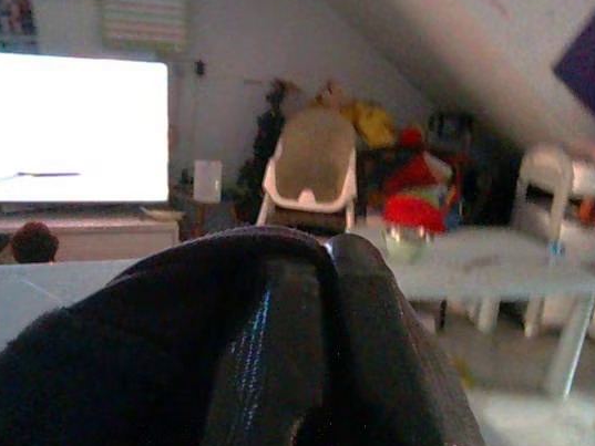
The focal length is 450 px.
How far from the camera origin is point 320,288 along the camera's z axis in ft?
0.255

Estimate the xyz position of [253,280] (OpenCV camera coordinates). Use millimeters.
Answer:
(-8, 10, 80)

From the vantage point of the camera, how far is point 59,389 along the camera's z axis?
7.2 centimetres

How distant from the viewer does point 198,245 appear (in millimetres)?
87

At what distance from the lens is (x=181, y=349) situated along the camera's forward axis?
79mm

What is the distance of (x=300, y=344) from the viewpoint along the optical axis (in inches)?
2.52

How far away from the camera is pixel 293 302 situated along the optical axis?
0.072 m

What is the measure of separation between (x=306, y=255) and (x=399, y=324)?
23 millimetres

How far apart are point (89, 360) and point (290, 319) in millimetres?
36

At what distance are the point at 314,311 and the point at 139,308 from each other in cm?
3.3

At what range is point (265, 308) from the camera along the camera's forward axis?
0.072 meters

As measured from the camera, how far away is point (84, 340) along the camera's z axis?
77mm

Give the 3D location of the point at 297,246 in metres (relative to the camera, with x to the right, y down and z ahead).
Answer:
(0.000, 0.004, 0.084)

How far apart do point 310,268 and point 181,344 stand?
0.088ft

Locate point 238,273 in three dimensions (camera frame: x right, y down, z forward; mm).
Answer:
(-11, 9, 83)

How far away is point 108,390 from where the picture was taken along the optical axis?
0.242ft

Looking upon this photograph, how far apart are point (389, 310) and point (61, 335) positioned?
0.056 meters

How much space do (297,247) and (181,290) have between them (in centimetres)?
2.3
